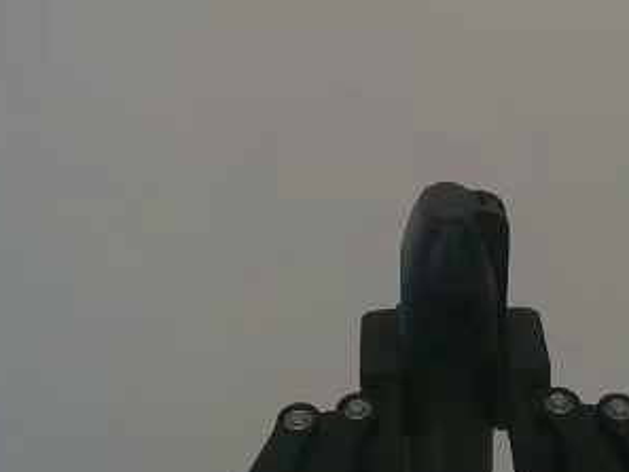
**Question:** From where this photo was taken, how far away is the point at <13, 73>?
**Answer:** 479 mm

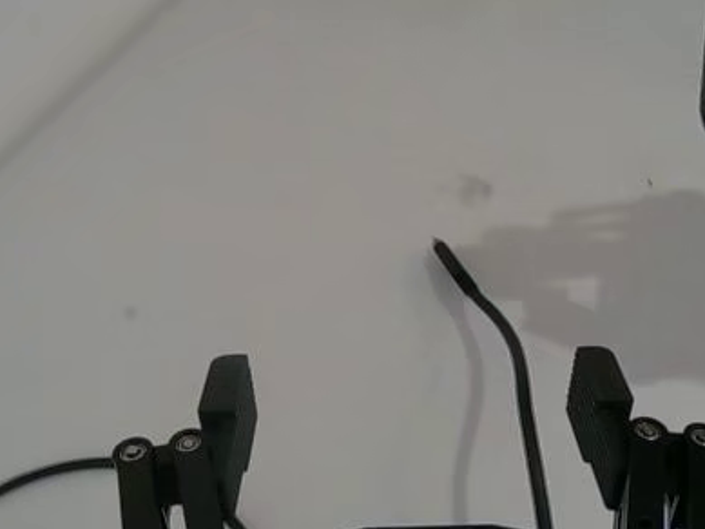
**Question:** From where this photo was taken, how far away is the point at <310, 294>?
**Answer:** 372 mm

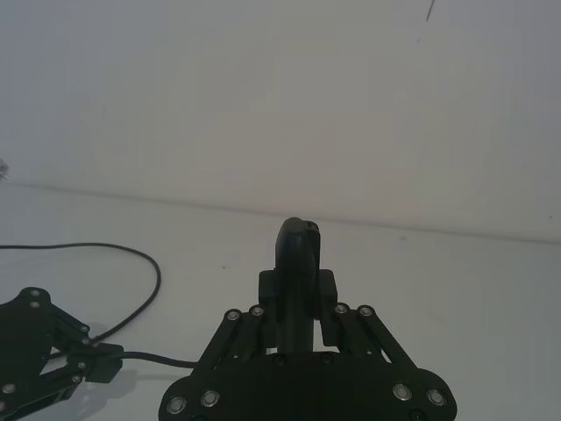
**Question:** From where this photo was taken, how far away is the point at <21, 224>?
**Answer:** 448 mm

